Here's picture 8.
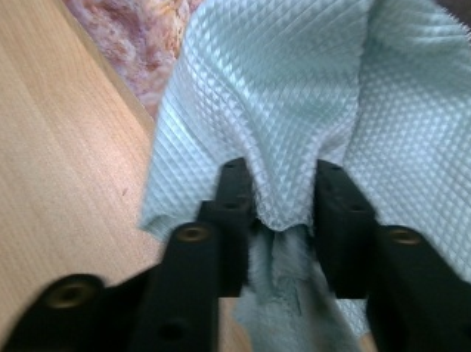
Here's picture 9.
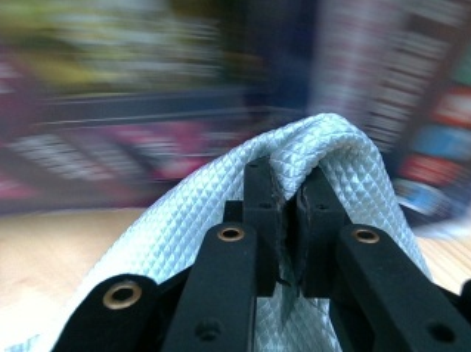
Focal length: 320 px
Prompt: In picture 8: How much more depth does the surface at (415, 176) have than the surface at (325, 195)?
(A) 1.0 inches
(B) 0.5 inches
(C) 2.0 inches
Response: A

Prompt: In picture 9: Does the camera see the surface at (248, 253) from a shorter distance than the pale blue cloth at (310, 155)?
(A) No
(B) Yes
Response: B

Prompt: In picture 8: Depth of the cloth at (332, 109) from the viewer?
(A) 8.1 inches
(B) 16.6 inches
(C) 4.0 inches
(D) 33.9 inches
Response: C

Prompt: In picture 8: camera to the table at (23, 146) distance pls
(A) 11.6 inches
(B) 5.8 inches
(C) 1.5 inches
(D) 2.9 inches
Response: B

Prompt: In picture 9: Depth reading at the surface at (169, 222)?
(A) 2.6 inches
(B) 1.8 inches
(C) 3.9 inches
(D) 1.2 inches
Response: C

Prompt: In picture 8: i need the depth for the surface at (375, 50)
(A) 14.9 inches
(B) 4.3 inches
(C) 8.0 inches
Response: B

